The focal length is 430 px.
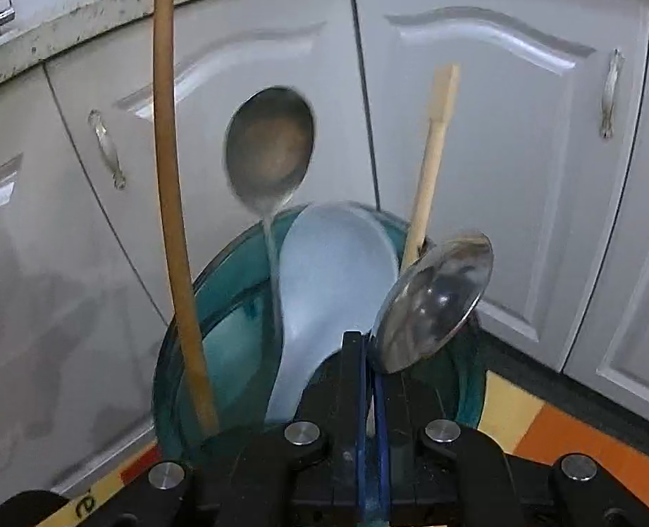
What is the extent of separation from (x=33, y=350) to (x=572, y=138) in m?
0.766

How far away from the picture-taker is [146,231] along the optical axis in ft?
1.823

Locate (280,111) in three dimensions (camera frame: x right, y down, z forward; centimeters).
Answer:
(-1.6, -5.4, 14.7)

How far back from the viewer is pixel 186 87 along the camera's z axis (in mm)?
501

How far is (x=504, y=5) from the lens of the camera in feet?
1.382

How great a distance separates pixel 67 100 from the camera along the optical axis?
40.4 centimetres

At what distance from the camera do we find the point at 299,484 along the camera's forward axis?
0.072m

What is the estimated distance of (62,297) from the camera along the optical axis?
0.504 m

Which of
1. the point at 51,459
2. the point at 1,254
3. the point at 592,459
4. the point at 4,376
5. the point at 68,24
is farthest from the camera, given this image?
the point at 51,459

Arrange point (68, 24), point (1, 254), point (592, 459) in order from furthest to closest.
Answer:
point (1, 254) → point (68, 24) → point (592, 459)

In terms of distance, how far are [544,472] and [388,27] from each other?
2.128 feet

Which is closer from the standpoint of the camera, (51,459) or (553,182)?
(553,182)

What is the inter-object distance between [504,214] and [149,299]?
0.549 metres

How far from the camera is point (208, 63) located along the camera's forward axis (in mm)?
504

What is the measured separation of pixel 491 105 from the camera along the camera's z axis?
528 mm

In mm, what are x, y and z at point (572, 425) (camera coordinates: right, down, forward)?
(147, 101, 219)

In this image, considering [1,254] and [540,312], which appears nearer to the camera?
[1,254]

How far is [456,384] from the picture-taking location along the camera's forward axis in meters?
0.133

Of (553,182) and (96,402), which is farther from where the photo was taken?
(96,402)

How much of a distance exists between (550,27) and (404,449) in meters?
0.502

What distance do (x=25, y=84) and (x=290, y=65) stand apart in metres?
0.373

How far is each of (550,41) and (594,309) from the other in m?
0.403

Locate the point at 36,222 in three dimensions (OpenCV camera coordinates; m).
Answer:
(-0.351, -0.043, 0.443)
